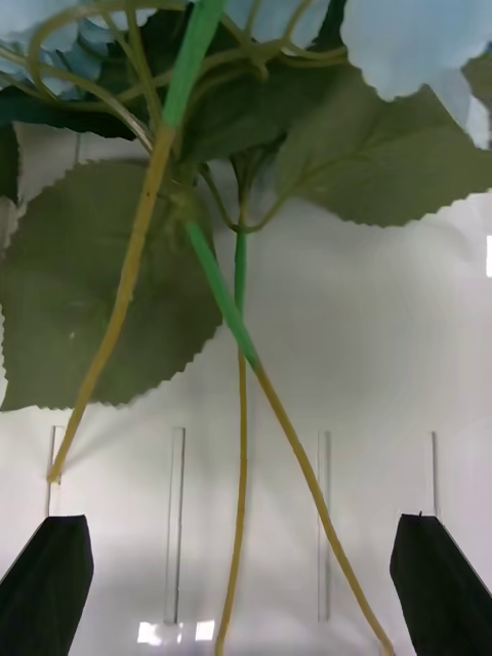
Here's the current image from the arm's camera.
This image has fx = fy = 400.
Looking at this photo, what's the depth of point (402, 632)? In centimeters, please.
around 16.1 cm

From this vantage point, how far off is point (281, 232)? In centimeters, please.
around 17.9 cm

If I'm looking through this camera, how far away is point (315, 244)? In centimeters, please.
around 18.0 cm

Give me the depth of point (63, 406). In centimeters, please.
around 16.1 cm

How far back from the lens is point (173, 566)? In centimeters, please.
around 15.8 cm

